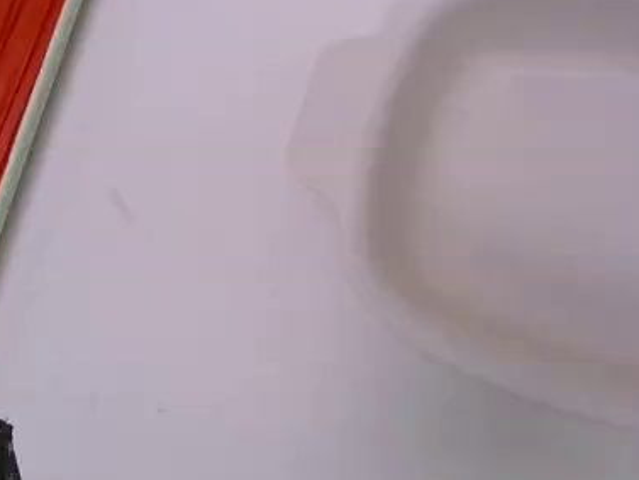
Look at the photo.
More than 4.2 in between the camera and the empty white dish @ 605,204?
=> yes
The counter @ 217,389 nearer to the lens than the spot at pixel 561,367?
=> no
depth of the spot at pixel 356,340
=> Roughly 0.257 m from the viewpoint.
